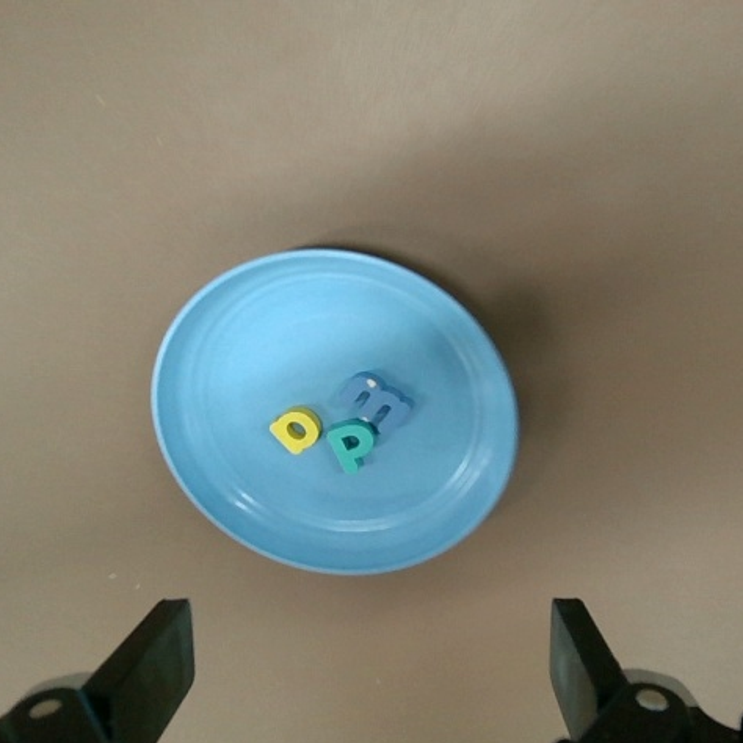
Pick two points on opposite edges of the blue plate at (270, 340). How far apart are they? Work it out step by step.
True size ≈ 19.5 cm
Edge pixels: (152, 411), (516, 411)
Apparent size = 516 - 152 = 364 px
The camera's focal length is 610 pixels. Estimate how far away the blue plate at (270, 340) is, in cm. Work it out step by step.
Depth = focal length · true size / apparent size = 610 · 19.5 / 364 = 32.7 cm
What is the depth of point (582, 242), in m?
0.302
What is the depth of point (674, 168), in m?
0.285
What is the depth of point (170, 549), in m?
0.403
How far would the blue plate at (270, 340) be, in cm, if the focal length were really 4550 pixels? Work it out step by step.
Depth = focal length · true size / apparent size = 4550 · 19.5 / 364 = 243.8 cm
